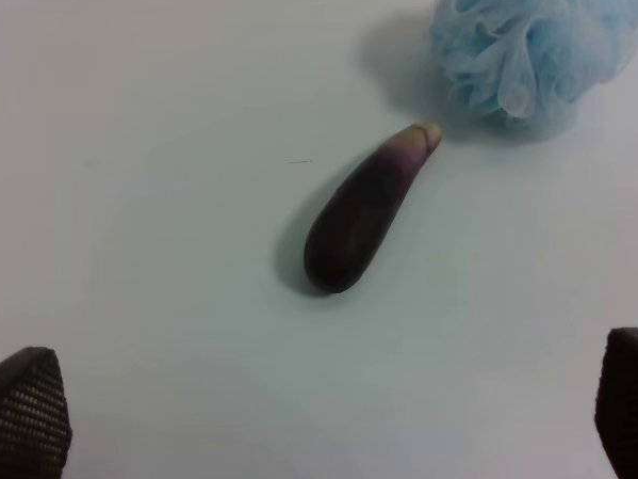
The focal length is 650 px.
Locate the eggplant and estimate the distance from the camera (mm). Write "null" for anything that's not in the picture.
=> x=363, y=212, 387 millimeters
Give the pixel coordinates of the pouf. Write "null" for anything that's not in the picture.
=> x=528, y=41
